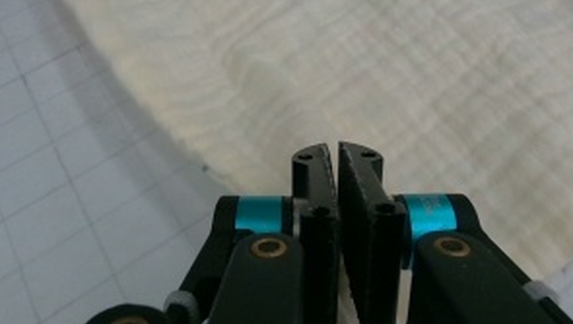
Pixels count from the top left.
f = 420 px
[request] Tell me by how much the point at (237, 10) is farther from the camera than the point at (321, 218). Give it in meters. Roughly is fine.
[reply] 0.10 m.
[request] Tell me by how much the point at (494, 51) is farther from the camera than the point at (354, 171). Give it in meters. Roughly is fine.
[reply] 0.07 m.
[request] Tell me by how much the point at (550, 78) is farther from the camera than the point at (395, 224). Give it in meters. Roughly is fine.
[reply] 0.07 m.
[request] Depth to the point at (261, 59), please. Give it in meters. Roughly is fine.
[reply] 0.16 m.
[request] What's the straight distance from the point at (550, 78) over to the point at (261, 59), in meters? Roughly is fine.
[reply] 0.10 m.
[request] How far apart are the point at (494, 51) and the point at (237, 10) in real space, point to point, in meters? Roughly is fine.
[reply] 0.10 m.
